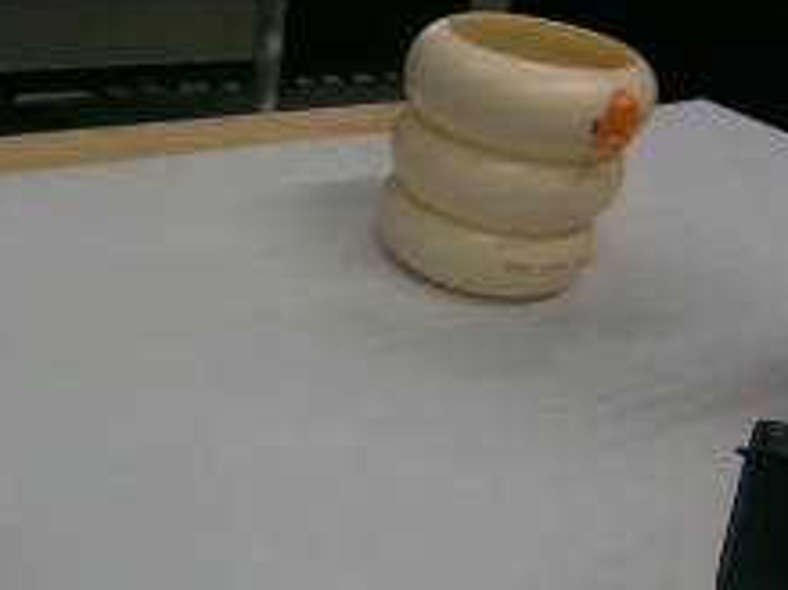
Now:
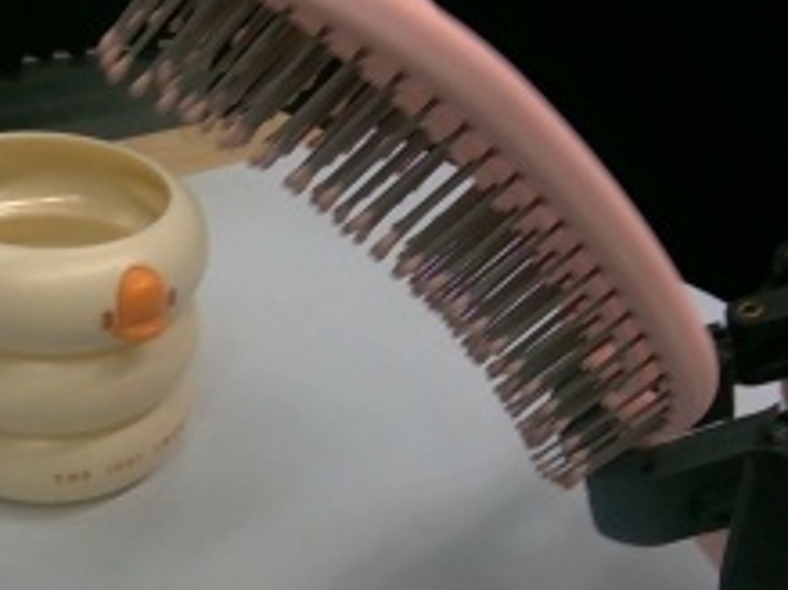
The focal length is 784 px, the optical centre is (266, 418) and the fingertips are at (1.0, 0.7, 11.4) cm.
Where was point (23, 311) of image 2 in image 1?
[531, 110]
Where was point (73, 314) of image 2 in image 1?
[569, 118]
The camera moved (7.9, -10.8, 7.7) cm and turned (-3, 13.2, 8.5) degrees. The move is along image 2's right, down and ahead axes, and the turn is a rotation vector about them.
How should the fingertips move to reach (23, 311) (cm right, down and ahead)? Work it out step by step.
In image 1: (531, 110)
Lens distortion: small
Corrected for the turn = (531, 110) rotated by (3, -13.2, -8.5) degrees = (296, 54)
Disparity in x = 296 - 23 = 273 px
Pixels from centre = 296 - 266 = 30 px
Depth = (focal length · move right - pixels from centre · move ahead) / disparity = (784 · 7.9 - 30 · 7.7) / 273 = (6193.6 - 231) / 273 = 5962.6 / 273 = 21.8 cm
Right of the camera = (x - centre x) · depth / focal length = (23 - 266) · 21.8 / 784 = -6.8 cm
Down from the camera = (y - centre y) · depth / focal length = (311 - 418) · 21.8 / 784 = -3.0 cm
Offset = (right, down, depth) - fingertips = (-6.8, -3.0, 21.8) - (1.0, 0.7, 11.4) = (-7.8, -3.7, 10.4) cm
Would closing now pinch that exact spot? no
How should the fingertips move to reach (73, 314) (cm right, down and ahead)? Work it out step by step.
In image 1: (569, 118)
Lens distortion: small
Corrected for the turn = (569, 118) rotated by (3, -13.2, -8.5) degrees = (332, 60)
Disparity in x = 332 - 73 = 259 px
Pixels from centre = 332 - 266 = 66 px
Depth = (focal length · move right - pixels from centre · move ahead) / disparity = (784 · 7.9 - 66 · 7.7) / 259 = (6193.6 - 508.2) / 259 = 5685.4 / 259 = 22.0 cm
Right of the camera = (x - centre x) · depth / focal length = (73 - 266) · 22.0 / 784 = -5.4 cm
Down from the camera = (y - centre y) · depth / focal length = (314 - 418) · 22.0 / 784 = -2.9 cm
Offset = (right, down, depth) - fingertips = (-5.4, -2.9, 22.0) - (1.0, 0.7, 11.4) = (-6.4, -3.6, 10.6) cm
Would closing now pinch that exact spot? no
